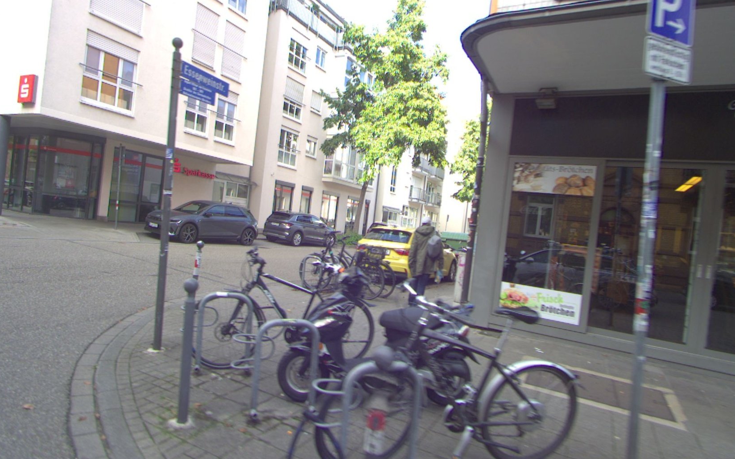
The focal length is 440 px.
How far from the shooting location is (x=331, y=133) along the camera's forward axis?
29.5 meters

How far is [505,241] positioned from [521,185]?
32.3 inches

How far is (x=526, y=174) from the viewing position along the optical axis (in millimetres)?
6491

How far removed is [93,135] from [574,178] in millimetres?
17021

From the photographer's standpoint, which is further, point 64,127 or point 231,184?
point 231,184

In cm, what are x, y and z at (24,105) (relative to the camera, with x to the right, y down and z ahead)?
(-1059, -367, 1313)

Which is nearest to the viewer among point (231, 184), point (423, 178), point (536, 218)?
point (536, 218)

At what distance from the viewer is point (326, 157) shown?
97.1 ft

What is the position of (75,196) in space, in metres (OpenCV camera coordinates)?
(-11.37, -1.22, 16.66)

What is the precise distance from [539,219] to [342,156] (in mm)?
24262

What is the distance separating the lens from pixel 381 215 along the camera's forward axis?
37.0 m

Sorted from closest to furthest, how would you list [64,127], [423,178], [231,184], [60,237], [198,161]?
1. [60,237]
2. [64,127]
3. [198,161]
4. [231,184]
5. [423,178]

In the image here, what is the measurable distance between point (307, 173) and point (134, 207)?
11457mm

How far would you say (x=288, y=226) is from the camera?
2079 cm

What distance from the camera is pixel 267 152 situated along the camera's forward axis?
2443 cm

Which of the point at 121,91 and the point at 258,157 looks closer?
the point at 121,91

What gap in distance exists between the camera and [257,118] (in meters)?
20.7

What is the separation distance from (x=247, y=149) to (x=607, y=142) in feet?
56.0

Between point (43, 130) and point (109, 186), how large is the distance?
9.42 feet

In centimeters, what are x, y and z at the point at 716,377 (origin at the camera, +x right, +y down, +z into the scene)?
(414, 170, 542)

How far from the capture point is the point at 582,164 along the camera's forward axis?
20.2 feet

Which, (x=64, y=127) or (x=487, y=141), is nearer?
(x=487, y=141)

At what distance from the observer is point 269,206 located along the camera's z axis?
25.1 metres
